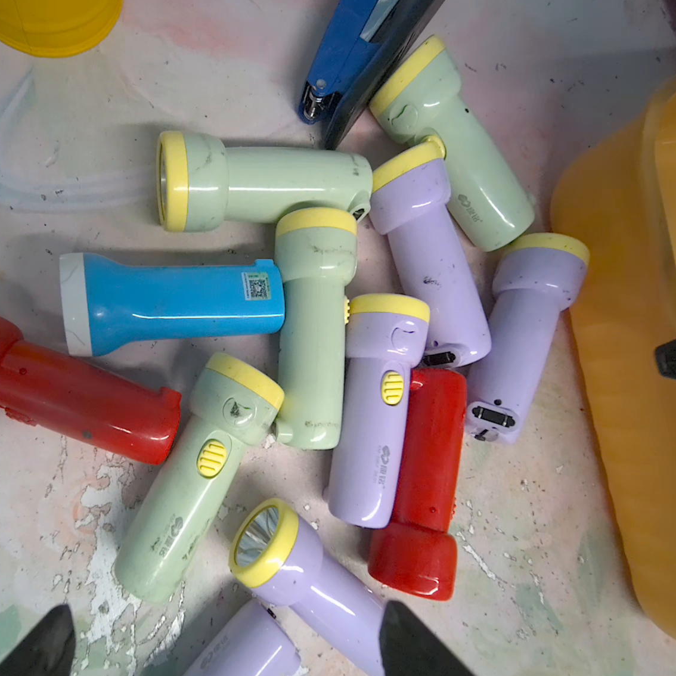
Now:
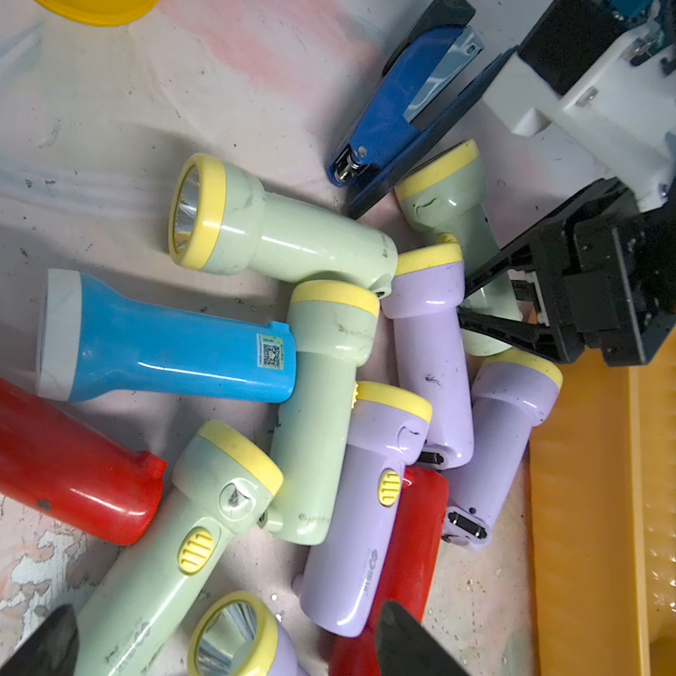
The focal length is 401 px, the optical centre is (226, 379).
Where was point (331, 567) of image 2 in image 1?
[349, 469]
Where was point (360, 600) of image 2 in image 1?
[381, 495]
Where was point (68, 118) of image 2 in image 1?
[63, 137]
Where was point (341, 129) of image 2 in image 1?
[303, 69]
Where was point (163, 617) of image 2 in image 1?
[195, 517]
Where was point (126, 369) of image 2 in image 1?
[134, 323]
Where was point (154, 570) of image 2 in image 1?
[180, 477]
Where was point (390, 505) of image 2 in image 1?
[396, 403]
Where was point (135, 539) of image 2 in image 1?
[163, 458]
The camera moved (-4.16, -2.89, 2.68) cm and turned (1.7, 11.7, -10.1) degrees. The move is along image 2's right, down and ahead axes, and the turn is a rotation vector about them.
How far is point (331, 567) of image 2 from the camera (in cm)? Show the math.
Same point in image 1: (349, 469)
Lens distortion: small, but non-square pixels can throw off triangulation
Depth ≈ 20.4 cm
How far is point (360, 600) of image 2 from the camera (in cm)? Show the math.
Same point in image 1: (381, 495)
Lens distortion: small, but non-square pixels can throw off triangulation
Depth ≈ 20.0 cm
